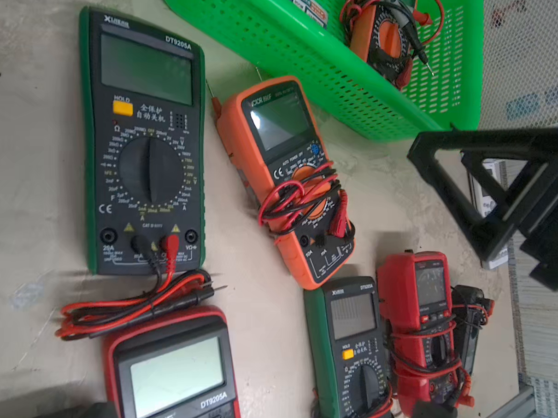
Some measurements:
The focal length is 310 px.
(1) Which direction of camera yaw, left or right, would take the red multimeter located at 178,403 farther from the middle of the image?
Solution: Right.
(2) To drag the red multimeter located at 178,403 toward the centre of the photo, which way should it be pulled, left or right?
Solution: Right.
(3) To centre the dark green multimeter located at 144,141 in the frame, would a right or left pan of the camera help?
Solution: Left.
